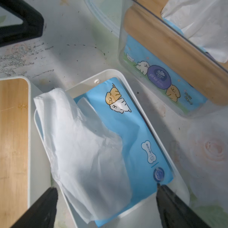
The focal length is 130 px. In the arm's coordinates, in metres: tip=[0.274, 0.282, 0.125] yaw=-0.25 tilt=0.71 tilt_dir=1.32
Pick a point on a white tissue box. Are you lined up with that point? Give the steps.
White tissue box: at (98, 79)
Where the gripper would land if it went straight down: (104, 182)
Offset right in the picture ≈ -0.009 m
Offset up in the picture ≈ 0.114 m
Picture right, in the arm's axes = (cos(yaw), sin(yaw)) = (cos(-0.25), sin(-0.25)) = (0.969, -0.247)
Picture up, in the arm's axes = (-sin(yaw), cos(yaw)) = (0.247, 0.969)
Move = offset right × picture right + offset up × picture up = -0.009 × (0.969, -0.247) + 0.114 × (0.247, 0.969) = (0.019, 0.113) m
New position = tip + move = (0.274, 0.282) + (0.019, 0.113) = (0.293, 0.395) m
Length of the move = √(0.019² + 0.113²) = 0.115 m
Lined up (within 0.02 m)? 0.115 ≥ 0.02, so no
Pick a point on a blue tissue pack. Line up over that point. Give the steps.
Blue tissue pack: at (129, 134)
Where the gripper would land if it went straight down: (104, 182)
Offset right in the picture ≈ 0.028 m
Offset up in the picture ≈ 0.044 m
Picture right, in the arm's axes = (cos(yaw), sin(yaw)) = (cos(-0.25), sin(-0.25)) = (0.969, -0.247)
Picture up, in the arm's axes = (-sin(yaw), cos(yaw)) = (0.247, 0.969)
Move = offset right × picture right + offset up × picture up = 0.028 × (0.969, -0.247) + 0.044 × (0.247, 0.969) = (0.038, 0.036) m
New position = tip + move = (0.274, 0.282) + (0.038, 0.036) = (0.312, 0.318) m
Length of the move = √(0.038² + 0.036²) = 0.052 m
Already lined up (within 0.02 m)? 0.052 ≥ 0.02, so no
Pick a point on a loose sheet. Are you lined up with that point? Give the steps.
Loose sheet: at (83, 150)
Where the gripper would land if it went straight down: (104, 182)
Offset right in the picture ≈ -0.020 m
Offset up in the picture ≈ 0.027 m
Picture right, in the arm's axes = (cos(yaw), sin(yaw)) = (cos(-0.25), sin(-0.25)) = (0.969, -0.247)
Picture up, in the arm's axes = (-sin(yaw), cos(yaw)) = (0.247, 0.969)
Move = offset right × picture right + offset up × picture up = -0.020 × (0.969, -0.247) + 0.027 × (0.247, 0.969) = (-0.013, 0.031) m
New position = tip + move = (0.274, 0.282) + (-0.013, 0.031) = (0.261, 0.313) m
Length of the move = √((-0.013)² + 0.031²) = 0.034 m
Lined up (within 0.02 m)? 0.034 ≥ 0.02, so no
